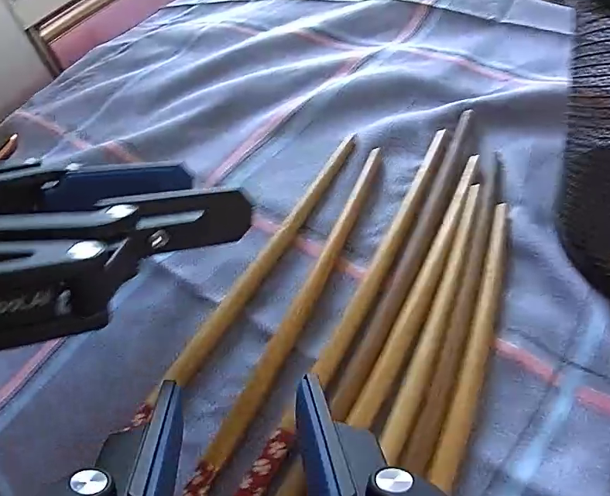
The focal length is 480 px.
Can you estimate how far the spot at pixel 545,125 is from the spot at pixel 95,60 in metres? 0.375 metres
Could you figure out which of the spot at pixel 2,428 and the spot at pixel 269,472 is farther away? the spot at pixel 2,428
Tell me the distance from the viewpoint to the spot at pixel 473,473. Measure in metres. 0.115 metres
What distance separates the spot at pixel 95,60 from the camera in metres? 0.385 metres
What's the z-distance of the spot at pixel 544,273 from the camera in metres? 0.150 metres
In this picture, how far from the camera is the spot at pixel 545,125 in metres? 0.198 metres
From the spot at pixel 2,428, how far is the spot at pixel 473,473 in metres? 0.173 metres
